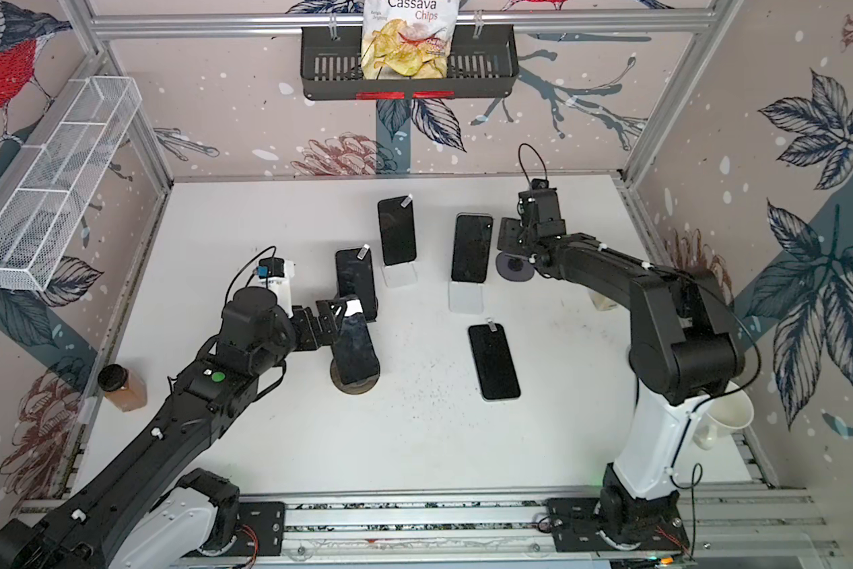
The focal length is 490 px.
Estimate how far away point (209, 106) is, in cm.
111.6
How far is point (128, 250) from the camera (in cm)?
114.1
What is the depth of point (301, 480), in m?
0.827
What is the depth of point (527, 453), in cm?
83.9
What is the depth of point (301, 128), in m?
1.176
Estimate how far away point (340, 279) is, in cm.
92.8
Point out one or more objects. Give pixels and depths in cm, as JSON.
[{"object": "clear acrylic phone stand", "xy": [464, 297], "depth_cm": 100.8}, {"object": "wooden round phone stand", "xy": [355, 387], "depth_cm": 86.5}, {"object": "purple edged phone on stand", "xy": [356, 276], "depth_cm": 93.3}, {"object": "white wire mesh basket", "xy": [88, 133], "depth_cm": 89.0}]
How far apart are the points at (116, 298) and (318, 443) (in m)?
0.562
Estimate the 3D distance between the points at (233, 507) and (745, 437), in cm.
86.8
